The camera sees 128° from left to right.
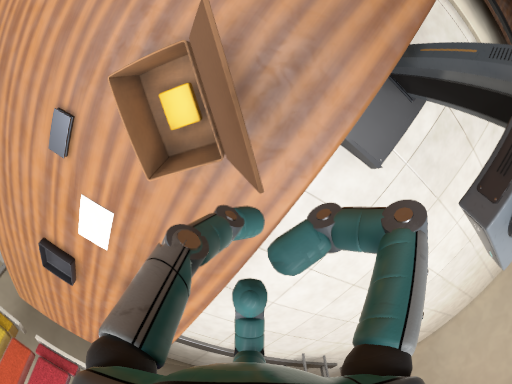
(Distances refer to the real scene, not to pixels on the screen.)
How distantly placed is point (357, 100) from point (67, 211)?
0.643m

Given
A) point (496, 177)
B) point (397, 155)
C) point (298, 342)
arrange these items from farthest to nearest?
point (298, 342) → point (397, 155) → point (496, 177)

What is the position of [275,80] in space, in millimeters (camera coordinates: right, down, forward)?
(28, -162, 304)

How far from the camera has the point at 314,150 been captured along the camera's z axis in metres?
0.357

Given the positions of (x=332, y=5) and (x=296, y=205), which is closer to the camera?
(x=332, y=5)

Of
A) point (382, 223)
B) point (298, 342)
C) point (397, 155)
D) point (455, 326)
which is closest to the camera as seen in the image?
point (382, 223)

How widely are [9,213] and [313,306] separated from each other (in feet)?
7.161

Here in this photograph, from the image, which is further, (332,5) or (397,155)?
(397,155)

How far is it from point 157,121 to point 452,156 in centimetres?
175.1

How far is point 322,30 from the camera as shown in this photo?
26.5 centimetres

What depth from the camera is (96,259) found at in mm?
484

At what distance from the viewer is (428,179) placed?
1.254 meters

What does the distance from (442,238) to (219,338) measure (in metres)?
2.494

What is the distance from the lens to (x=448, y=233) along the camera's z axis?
4.965ft

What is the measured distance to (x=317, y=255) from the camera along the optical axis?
8.8 centimetres

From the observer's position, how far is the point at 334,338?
2.277 metres

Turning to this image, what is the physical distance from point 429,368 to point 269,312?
369.4cm

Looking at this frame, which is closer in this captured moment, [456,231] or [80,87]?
[80,87]

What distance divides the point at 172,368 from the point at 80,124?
11.874ft

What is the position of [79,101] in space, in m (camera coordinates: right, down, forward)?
(-0.315, -0.161, 0.299)

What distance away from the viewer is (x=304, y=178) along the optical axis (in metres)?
0.381

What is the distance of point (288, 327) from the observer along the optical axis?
205.1 cm

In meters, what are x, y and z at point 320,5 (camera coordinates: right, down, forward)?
(0.094, -0.271, 0.245)
